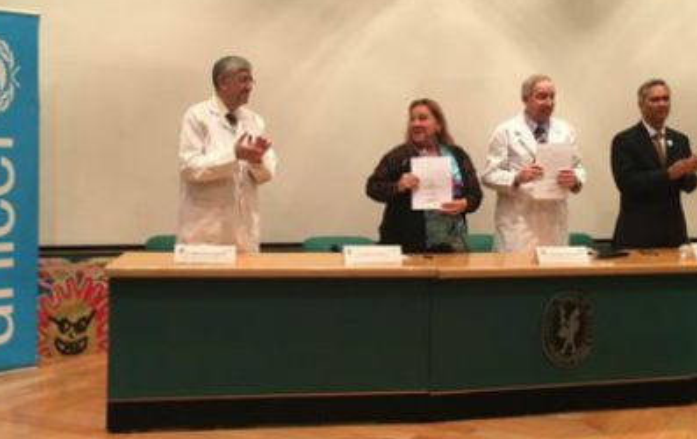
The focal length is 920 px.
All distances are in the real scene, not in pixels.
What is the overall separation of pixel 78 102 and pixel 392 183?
79.3 inches

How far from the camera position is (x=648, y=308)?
3857mm

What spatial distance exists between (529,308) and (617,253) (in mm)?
615

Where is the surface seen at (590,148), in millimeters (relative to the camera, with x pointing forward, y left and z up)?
(6175, -1645, 483)

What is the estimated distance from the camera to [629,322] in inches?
151

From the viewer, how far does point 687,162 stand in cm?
423

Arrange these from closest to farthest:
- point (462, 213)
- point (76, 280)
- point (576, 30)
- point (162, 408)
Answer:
point (162, 408) → point (462, 213) → point (76, 280) → point (576, 30)

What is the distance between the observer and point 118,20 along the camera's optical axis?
518 cm

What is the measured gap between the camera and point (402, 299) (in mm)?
3589

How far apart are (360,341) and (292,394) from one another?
12.9 inches

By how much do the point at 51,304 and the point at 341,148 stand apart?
1904mm

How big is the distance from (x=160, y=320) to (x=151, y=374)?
204 mm

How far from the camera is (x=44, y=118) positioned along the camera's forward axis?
201 inches

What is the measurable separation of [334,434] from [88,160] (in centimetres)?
250

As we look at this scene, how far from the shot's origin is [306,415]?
11.7 ft

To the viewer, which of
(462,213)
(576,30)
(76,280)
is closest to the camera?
(462,213)

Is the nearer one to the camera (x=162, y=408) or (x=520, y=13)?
(x=162, y=408)

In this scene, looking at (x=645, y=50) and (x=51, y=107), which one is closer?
(x=51, y=107)

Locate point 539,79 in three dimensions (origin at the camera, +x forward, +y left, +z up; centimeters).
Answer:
(427, -90, 66)

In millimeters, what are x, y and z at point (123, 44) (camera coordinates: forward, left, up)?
(5200, 1270, 990)

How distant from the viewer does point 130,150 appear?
5.25 meters

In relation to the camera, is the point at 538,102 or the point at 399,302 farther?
the point at 538,102

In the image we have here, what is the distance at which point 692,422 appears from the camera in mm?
3643
